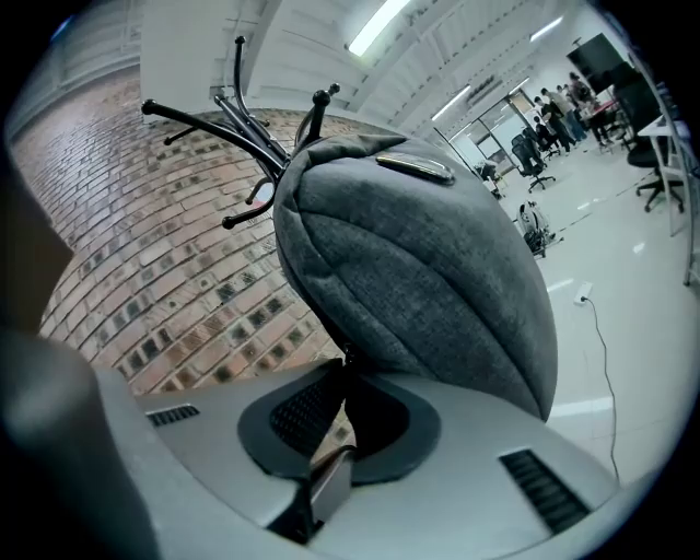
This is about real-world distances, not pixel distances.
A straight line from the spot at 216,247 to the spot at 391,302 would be 57.6 centimetres long.
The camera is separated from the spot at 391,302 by 7.4 centimetres.
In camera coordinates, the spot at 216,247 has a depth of 43.9 centimetres.
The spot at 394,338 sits 7.3 centimetres from the camera.
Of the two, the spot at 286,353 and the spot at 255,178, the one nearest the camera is the spot at 286,353.
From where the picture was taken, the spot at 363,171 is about 8.2 centimetres away.
